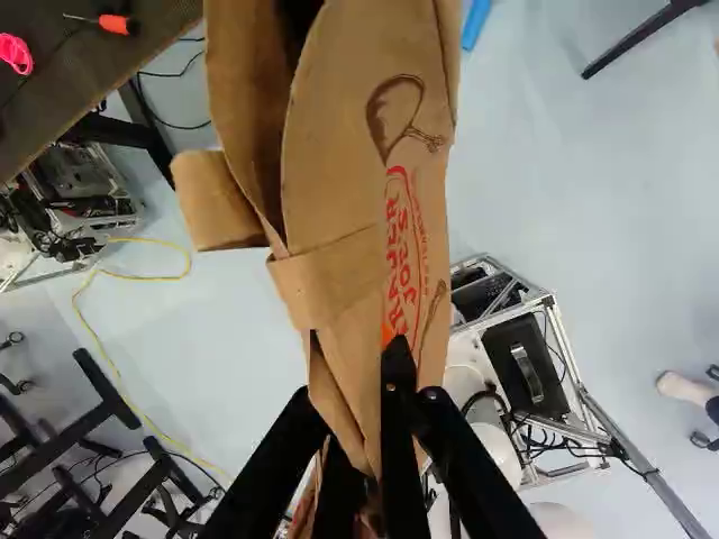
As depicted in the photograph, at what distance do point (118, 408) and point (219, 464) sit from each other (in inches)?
28.01

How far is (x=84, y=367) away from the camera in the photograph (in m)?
1.557

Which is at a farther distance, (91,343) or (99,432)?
(99,432)

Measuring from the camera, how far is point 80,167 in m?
1.028

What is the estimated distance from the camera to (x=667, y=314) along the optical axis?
1.084 meters

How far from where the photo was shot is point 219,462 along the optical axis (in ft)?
5.527

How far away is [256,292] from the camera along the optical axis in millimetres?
1296

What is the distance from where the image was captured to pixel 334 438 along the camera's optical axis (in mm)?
103

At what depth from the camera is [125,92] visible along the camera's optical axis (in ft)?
3.478

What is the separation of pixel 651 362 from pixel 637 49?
122.0 cm

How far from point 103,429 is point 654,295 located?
3202 millimetres

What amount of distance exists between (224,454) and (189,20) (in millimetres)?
2051

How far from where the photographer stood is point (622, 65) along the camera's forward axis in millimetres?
886

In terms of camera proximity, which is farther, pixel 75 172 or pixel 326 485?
pixel 75 172

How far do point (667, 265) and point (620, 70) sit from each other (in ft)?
2.464

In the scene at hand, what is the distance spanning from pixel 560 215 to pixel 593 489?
1416mm

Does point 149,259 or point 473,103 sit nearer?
point 473,103

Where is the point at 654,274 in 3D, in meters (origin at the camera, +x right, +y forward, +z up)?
(1.129, 1.050, 0.019)

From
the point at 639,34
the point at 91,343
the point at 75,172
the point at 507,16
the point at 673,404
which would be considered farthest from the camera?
the point at 91,343

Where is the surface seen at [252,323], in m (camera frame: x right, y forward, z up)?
(-0.600, 1.353, -0.225)

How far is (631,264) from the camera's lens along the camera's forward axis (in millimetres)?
1051

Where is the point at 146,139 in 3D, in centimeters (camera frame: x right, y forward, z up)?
(-90.3, 105.9, 56.1)

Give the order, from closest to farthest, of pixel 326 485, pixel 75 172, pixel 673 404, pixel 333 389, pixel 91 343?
pixel 326 485, pixel 333 389, pixel 75 172, pixel 673 404, pixel 91 343
